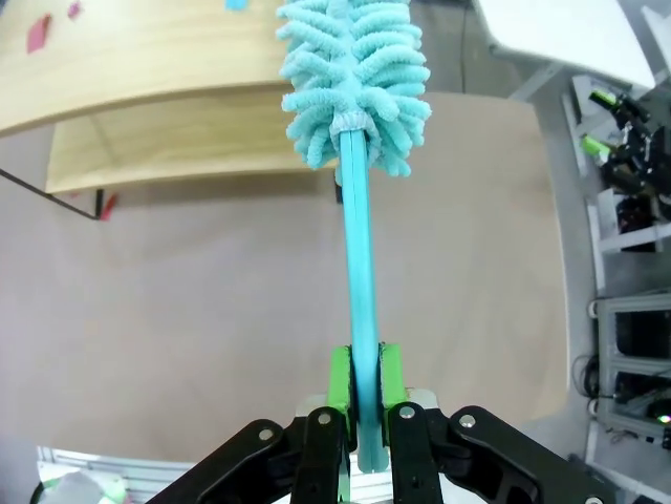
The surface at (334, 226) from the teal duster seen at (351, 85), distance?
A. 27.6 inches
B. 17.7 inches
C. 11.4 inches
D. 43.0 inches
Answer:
B. 17.7 inches
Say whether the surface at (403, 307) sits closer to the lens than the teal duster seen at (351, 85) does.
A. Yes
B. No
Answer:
B. No
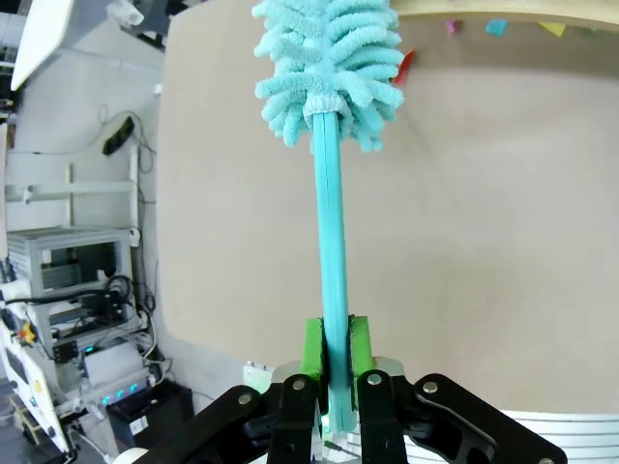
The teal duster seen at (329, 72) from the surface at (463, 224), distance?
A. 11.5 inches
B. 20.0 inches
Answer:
A. 11.5 inches
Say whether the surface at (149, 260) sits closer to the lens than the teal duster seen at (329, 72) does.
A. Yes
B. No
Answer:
B. No
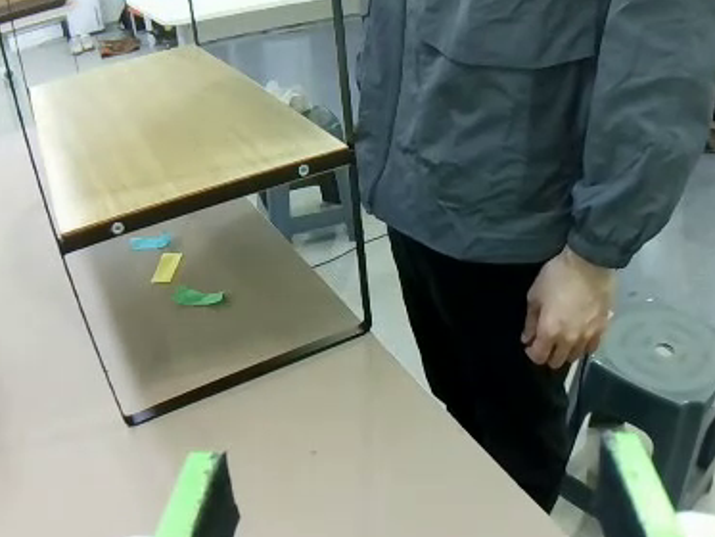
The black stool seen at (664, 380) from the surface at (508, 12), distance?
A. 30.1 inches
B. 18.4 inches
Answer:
A. 30.1 inches
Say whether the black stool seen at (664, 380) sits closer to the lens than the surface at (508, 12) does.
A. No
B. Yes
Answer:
A. No
